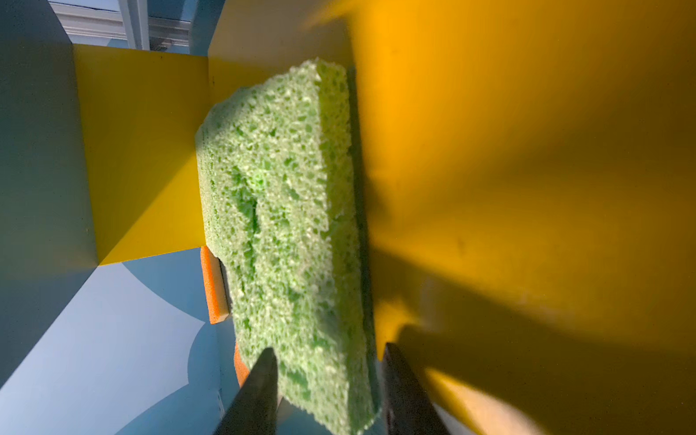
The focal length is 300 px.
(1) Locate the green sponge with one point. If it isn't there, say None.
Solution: (287,223)
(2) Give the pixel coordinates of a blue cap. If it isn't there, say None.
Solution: None
